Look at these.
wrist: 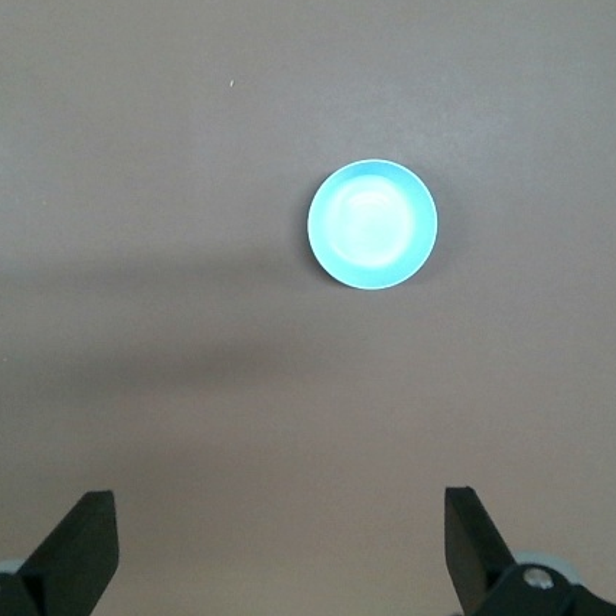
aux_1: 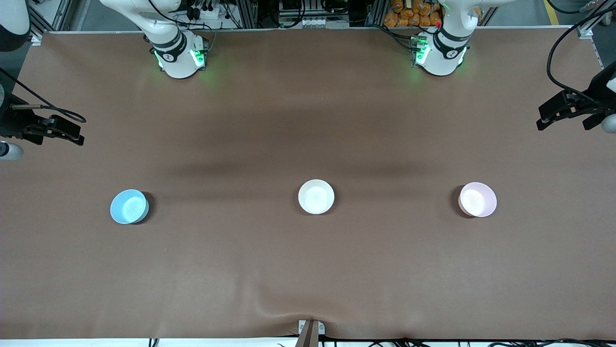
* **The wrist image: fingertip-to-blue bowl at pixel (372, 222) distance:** 16.4 in
